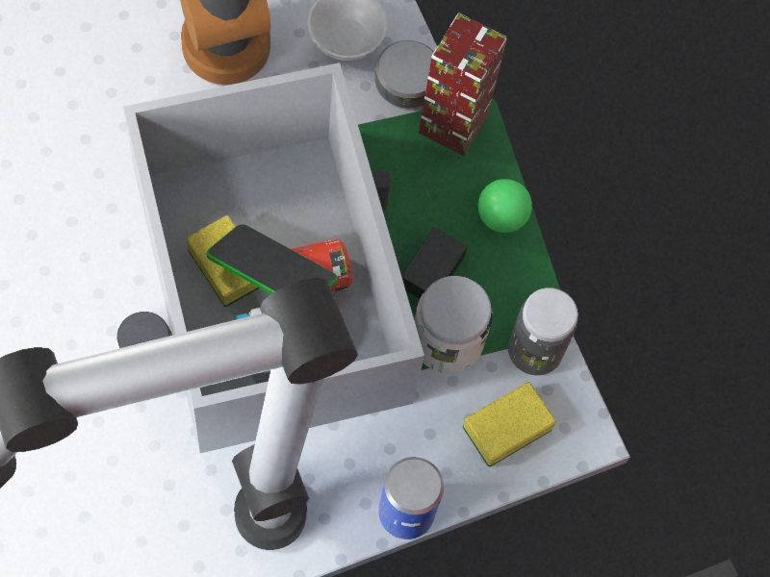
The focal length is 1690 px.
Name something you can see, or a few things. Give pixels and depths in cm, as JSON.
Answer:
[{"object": "bowl", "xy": [347, 27], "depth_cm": 221.7}, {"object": "box", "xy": [461, 83], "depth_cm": 200.5}]

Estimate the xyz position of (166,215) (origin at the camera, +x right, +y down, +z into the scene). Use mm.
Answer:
(-271, -90, 2101)

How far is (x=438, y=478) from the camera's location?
187.2cm

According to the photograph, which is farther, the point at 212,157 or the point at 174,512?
the point at 212,157

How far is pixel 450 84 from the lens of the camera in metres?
2.019

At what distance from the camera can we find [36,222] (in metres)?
2.090

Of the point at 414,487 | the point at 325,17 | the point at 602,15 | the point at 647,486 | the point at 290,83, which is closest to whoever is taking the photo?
the point at 414,487

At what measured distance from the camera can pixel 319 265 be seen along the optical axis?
200.6 cm

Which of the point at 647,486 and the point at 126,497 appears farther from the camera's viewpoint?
the point at 647,486

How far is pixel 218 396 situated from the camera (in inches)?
72.50

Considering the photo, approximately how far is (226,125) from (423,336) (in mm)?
356

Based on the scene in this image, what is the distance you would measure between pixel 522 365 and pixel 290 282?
29.8cm

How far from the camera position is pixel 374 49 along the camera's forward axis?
7.119 ft

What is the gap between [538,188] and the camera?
3025 millimetres

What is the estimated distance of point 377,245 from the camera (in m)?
1.953

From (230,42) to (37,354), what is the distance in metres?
0.783

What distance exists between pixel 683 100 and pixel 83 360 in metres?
1.898

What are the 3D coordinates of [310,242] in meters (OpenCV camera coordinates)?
(-0.093, -0.057, 2.099)
